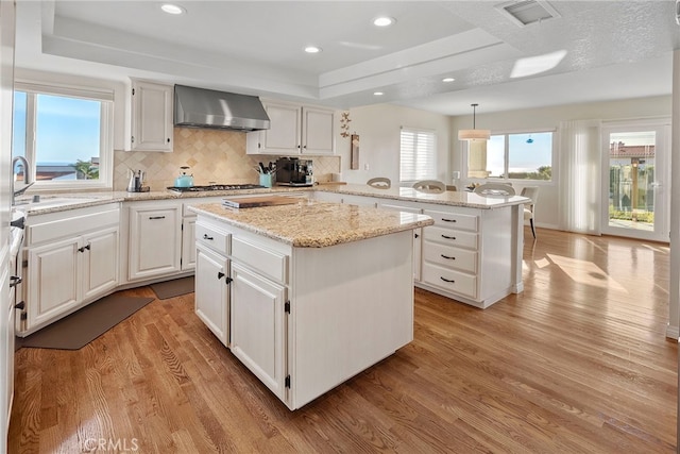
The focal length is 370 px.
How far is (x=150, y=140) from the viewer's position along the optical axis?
3.89 m

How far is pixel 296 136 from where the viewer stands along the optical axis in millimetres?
5066

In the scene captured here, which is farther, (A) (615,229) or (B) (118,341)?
(A) (615,229)

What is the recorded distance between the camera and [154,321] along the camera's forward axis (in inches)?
111

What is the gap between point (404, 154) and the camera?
291 inches

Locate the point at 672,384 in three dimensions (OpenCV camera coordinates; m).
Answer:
(1.80, 0.85, 2.03)

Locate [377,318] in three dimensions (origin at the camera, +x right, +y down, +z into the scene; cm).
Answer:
(21, 51, 210)

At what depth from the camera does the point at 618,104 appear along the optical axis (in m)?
6.49

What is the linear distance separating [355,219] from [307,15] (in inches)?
72.0

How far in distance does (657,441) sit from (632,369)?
695mm

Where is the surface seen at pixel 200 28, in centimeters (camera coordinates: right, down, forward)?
(-117, -167, 315)

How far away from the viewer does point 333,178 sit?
6.00 meters

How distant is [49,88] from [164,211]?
1565 millimetres

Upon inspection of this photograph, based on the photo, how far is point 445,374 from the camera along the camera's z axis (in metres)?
2.14

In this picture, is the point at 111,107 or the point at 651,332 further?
the point at 111,107

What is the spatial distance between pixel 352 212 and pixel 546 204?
6.47m

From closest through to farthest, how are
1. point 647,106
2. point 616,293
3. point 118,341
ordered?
point 118,341, point 616,293, point 647,106

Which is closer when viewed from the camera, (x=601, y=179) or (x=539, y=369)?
(x=539, y=369)

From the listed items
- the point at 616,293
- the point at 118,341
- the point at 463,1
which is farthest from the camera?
the point at 616,293

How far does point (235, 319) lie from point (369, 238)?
91 centimetres

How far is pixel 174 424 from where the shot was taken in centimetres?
170

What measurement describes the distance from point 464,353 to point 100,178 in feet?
12.9

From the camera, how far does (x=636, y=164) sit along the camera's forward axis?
6.40 meters
